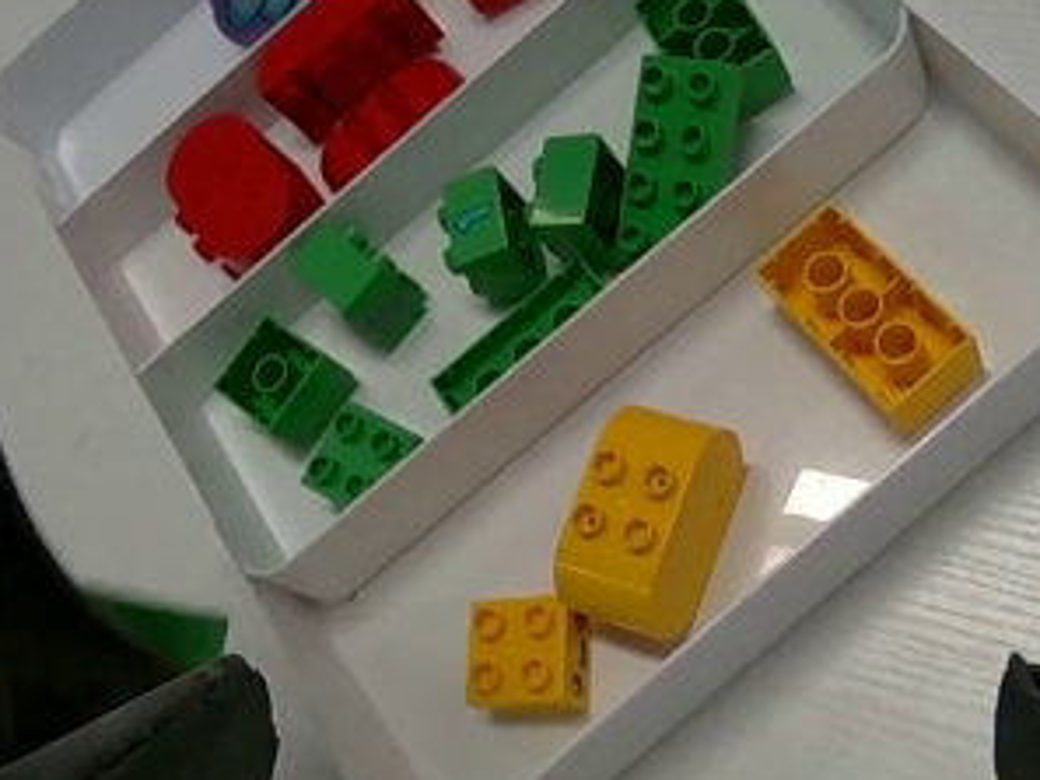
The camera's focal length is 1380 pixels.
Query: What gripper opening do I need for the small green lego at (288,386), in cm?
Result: Best guess: 3.9 centimetres.
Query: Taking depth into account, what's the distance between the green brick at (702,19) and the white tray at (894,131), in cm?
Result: Just about 7.7 centimetres.
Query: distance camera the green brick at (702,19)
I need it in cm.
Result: Around 44.6 centimetres.
